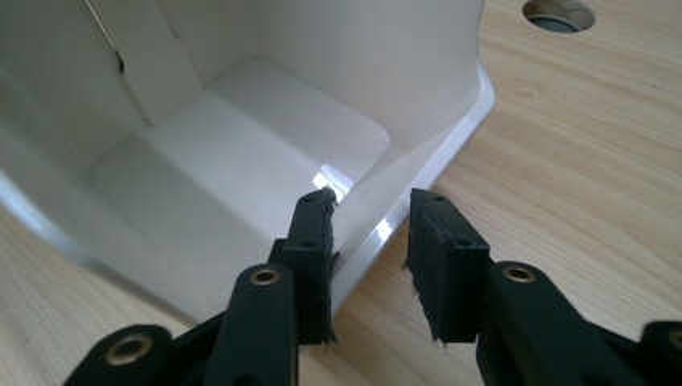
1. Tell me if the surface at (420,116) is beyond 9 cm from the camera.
Yes
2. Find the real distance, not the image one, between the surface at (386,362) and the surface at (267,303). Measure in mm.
Roughly 95 mm
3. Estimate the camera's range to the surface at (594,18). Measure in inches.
Roughly 9.9 in
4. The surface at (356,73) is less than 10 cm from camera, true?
No
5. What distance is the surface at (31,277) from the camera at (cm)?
Roughly 16.2 cm
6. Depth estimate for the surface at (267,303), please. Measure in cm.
Roughly 6.2 cm
